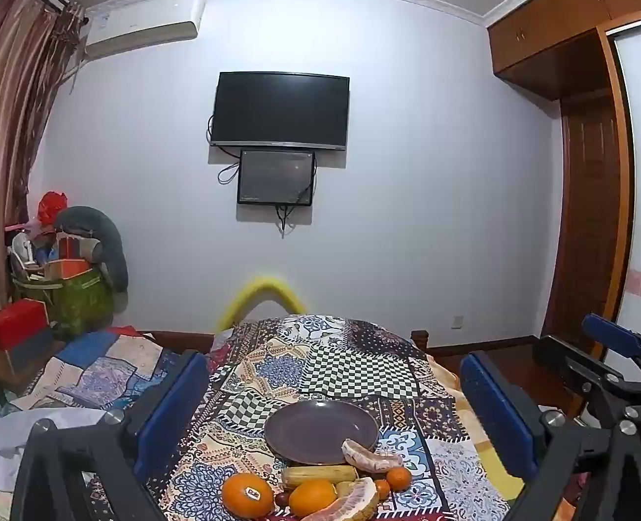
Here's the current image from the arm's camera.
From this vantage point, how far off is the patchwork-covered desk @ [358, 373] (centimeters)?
69.4 cm.
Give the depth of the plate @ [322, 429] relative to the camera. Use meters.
0.479 m.
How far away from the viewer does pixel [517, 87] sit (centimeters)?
163.3 cm.
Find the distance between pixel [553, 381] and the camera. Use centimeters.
145.5 cm.
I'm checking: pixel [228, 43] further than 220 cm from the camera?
No.
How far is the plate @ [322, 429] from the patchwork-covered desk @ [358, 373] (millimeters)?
235 mm.
